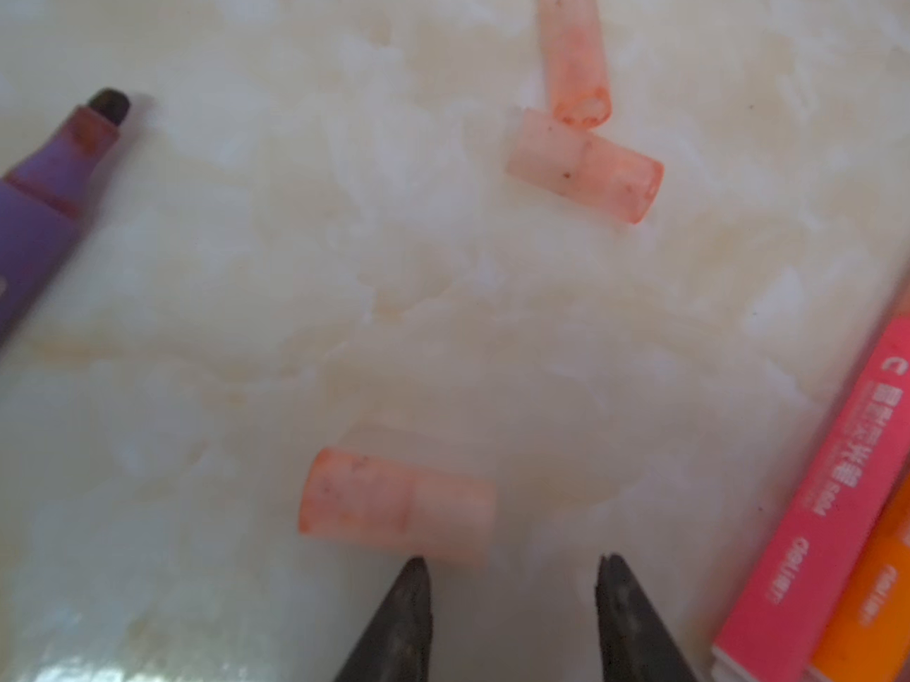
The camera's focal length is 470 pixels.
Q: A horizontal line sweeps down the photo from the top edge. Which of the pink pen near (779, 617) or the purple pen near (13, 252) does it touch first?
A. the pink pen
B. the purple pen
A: B
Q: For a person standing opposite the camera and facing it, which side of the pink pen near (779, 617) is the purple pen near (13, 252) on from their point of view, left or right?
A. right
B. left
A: A
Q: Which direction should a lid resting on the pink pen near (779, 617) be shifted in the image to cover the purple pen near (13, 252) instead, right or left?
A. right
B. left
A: B
